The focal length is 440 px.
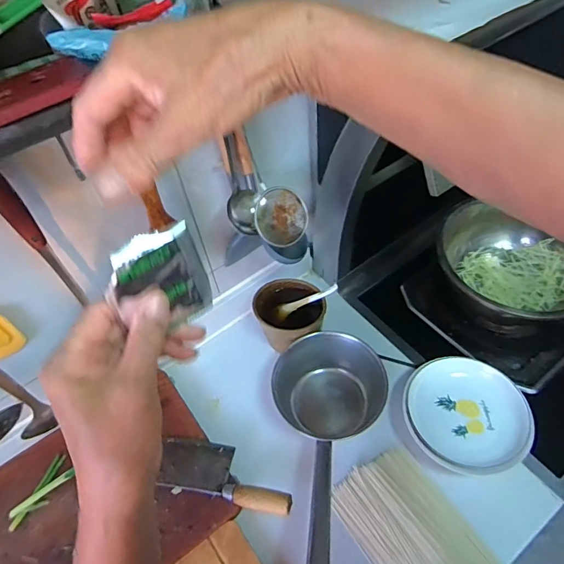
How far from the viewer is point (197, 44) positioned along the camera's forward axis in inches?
8.34

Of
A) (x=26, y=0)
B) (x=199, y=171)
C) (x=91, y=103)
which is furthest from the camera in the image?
(x=199, y=171)

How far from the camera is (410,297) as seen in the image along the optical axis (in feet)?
2.877

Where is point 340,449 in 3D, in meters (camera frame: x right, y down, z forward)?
(0.096, 0.276, 0.719)

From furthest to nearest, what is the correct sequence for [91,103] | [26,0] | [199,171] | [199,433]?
[199,433] → [199,171] → [26,0] → [91,103]

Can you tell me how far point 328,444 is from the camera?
0.636 meters

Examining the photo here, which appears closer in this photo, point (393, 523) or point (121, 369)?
point (121, 369)

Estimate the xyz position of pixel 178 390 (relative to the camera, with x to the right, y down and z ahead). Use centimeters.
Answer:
(-19.0, 19.9, 80.2)

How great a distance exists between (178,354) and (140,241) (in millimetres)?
92

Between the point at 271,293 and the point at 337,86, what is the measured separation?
1.976 ft

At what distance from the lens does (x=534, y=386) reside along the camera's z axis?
75.6cm

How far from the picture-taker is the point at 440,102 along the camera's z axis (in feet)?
0.718

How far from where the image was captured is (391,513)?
636 mm

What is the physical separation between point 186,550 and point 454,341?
0.570m

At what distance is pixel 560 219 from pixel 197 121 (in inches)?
8.11

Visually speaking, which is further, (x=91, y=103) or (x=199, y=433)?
(x=199, y=433)

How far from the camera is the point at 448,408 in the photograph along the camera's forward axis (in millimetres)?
709

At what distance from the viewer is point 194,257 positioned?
0.301m

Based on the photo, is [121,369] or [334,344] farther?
[334,344]

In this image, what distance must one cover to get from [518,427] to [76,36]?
29.50 inches

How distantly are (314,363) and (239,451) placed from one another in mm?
192

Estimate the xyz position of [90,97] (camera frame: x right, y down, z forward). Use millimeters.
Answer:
(-107, -102, 243)

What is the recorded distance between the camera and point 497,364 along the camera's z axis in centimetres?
79.1
